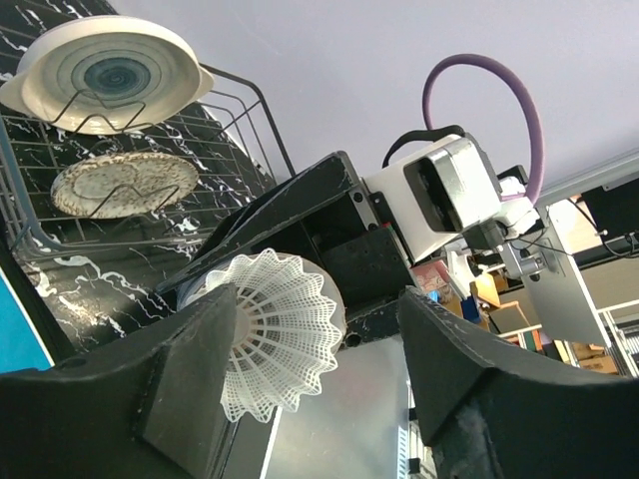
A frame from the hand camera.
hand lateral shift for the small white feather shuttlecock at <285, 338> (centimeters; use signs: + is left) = 1.3
